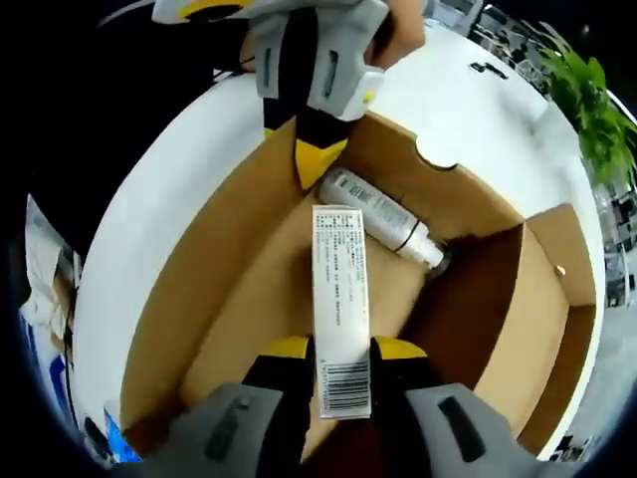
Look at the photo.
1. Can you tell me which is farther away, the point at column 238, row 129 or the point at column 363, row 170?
the point at column 238, row 129
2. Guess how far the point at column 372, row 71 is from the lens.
2.8 inches
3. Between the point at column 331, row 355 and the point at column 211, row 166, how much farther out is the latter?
3.9 inches
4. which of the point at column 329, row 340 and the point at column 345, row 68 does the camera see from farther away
the point at column 329, row 340
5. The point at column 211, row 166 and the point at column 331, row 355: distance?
8.5 inches
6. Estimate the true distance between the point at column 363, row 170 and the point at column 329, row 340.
4.7 inches
